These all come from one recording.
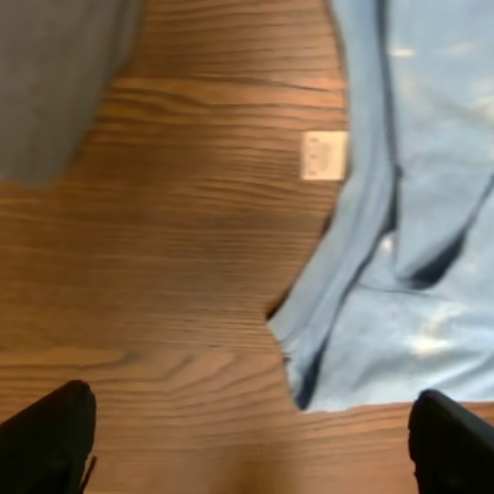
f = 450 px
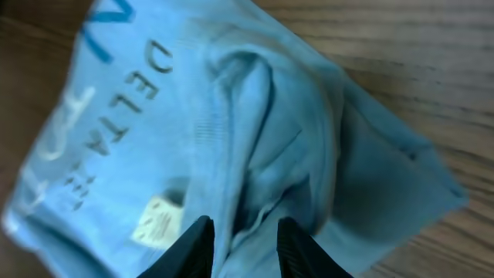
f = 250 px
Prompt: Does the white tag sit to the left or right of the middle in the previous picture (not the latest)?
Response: Right.

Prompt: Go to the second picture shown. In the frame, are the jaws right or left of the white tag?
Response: Right.

